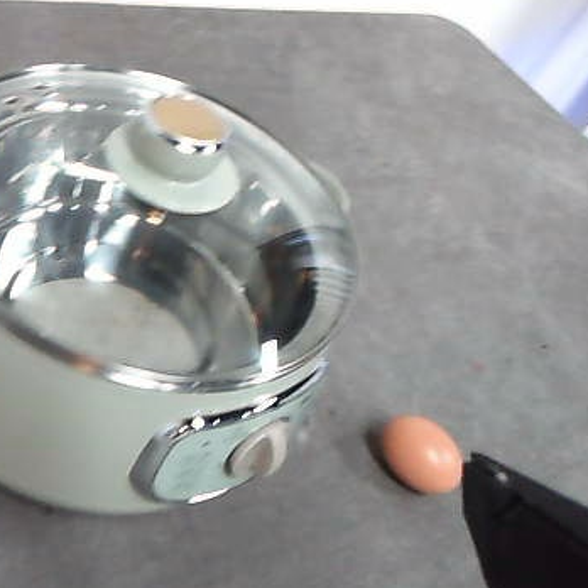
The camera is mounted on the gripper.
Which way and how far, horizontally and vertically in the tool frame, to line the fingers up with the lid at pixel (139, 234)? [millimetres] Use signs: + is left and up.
[45, -48]
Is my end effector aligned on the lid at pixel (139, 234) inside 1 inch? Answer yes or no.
No
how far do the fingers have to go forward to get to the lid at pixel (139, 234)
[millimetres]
387
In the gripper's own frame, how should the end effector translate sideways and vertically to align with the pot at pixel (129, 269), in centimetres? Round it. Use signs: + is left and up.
[5, -8]
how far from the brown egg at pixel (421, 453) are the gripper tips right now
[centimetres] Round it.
41
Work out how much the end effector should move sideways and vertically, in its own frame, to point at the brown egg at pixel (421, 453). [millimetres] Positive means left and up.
[-142, -185]
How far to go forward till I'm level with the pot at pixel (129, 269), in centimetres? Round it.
39
